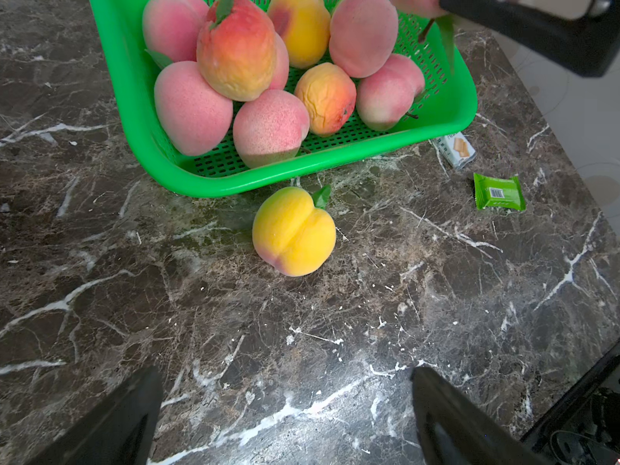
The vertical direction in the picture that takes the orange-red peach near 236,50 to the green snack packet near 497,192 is down.
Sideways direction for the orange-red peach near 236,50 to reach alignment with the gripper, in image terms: right.
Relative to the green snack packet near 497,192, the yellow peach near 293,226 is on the left in the image.
